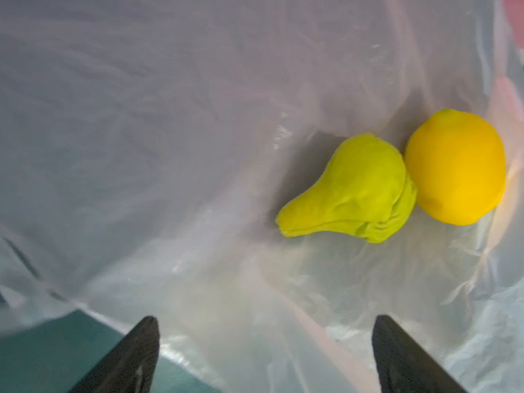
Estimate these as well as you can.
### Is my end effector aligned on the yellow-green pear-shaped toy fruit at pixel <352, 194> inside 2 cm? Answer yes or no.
no

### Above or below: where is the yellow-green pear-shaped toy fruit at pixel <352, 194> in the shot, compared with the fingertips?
above

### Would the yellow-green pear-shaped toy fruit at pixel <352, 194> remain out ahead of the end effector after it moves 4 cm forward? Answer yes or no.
yes

